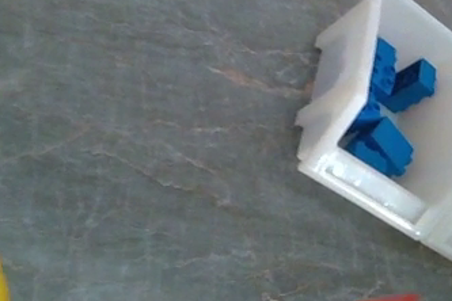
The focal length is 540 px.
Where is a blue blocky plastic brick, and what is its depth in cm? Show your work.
Position in the image: (416, 80)
Endpoints: (400, 72), (419, 102)
Apparent span = sqrt((419 - 400)^2 + (102 - 72)^2) = 36 px
True span ≈ 3.2 cm
Depth = focal length * true span / apparent span = 540 * 3.2 / 36 = 48.0 cm
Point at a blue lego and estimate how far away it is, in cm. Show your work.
Position in the image: (379, 145)
Endpoints: (363, 131), (409, 162)
Apparent span = sqrt((409 - 363)^2 + (162 - 131)^2) = 55 px
True span ≈ 4.7 cm
Depth = focal length * true span / apparent span = 540 * 4.7 / 55 = 46.1 cm
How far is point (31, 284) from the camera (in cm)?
27.5
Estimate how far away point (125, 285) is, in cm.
30.1
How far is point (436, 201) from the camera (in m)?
0.405
